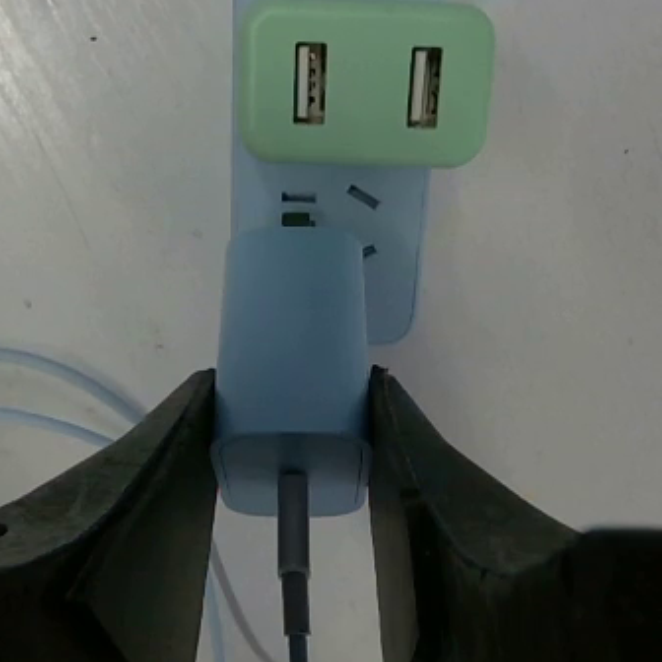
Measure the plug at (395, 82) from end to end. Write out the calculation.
Real size ≈ 3.9 cm
Endpoints: (239, 78), (491, 86)
Size in the image = √((491 - 239)² + (86 - 78)²) = 252 px
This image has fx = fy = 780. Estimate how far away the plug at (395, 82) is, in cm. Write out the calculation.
Distance from the camera = focal length · real size / size in the image = 780 · 3.9 / 252 = 12.1 cm
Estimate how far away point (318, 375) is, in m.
0.135
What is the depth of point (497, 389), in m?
0.220
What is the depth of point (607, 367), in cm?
22.0
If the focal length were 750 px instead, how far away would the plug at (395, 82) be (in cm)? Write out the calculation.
Distance from the camera = focal length · real size / size in the image = 750 · 3.9 / 252 = 11.6 cm
